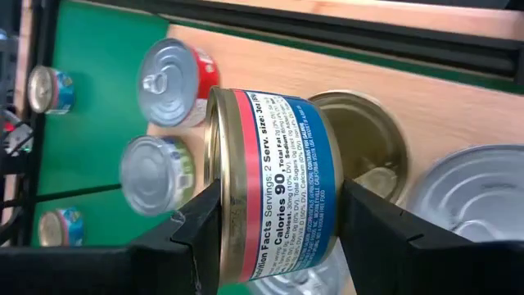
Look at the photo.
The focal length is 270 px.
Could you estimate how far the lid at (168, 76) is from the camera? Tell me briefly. The depth of the lid at (168, 76) is 25.7 cm.
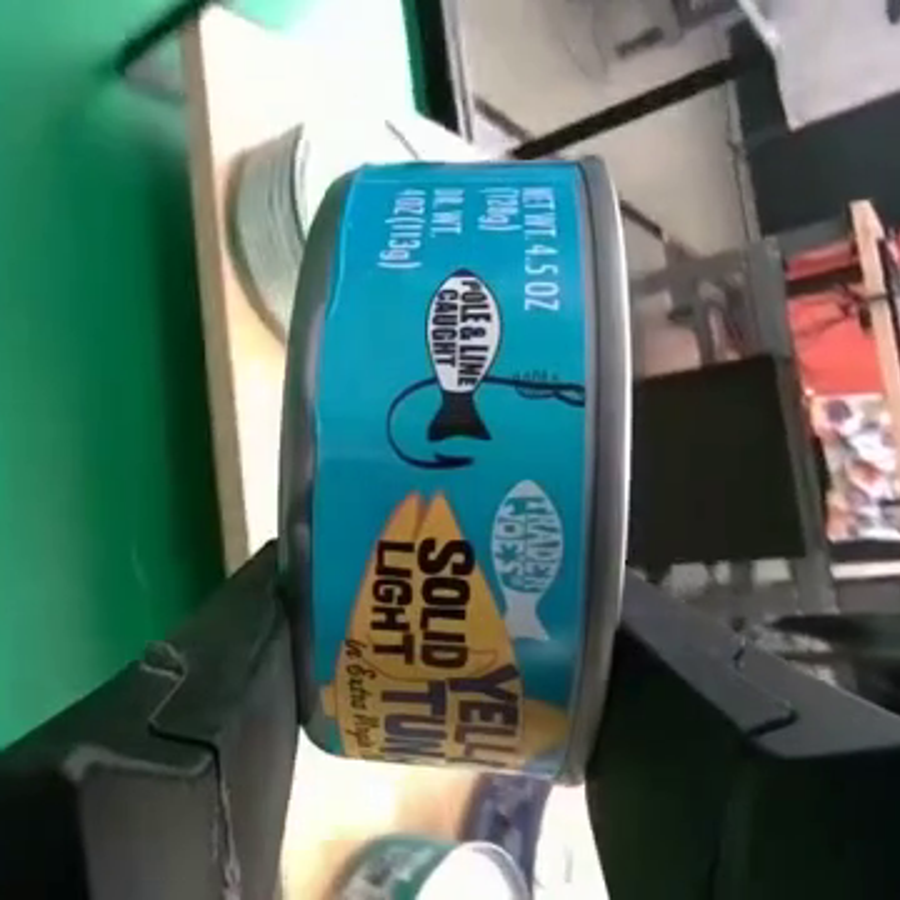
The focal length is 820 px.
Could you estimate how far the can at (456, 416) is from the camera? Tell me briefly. The depth of the can at (456, 416) is 8.0 cm.
